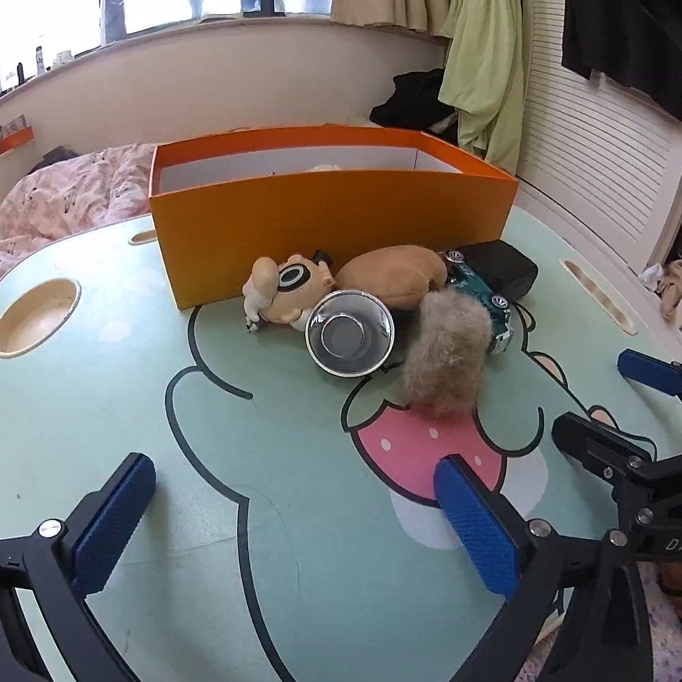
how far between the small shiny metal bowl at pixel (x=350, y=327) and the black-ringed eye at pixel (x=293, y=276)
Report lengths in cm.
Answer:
3.2 cm
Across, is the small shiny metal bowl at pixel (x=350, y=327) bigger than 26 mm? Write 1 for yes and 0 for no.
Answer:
1
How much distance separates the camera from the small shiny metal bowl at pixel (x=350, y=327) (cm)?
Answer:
13.5 cm
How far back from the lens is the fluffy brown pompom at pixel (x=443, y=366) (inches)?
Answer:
4.3 in
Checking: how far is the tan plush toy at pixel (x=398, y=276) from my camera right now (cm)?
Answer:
13.0 cm
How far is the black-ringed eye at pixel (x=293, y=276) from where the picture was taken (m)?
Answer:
0.135 m
